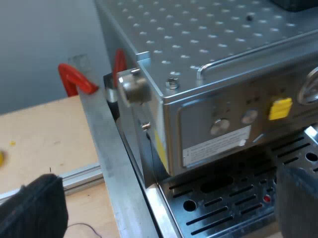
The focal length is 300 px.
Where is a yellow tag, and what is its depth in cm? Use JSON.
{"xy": [280, 108], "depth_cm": 26.7}
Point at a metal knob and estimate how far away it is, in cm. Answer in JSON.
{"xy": [133, 88], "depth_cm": 28.7}
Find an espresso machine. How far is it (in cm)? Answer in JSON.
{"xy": [208, 44], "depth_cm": 26.0}
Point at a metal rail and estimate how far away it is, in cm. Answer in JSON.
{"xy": [107, 149], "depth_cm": 53.4}
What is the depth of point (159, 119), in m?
0.250
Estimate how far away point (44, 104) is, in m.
0.700
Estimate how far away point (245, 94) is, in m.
0.244
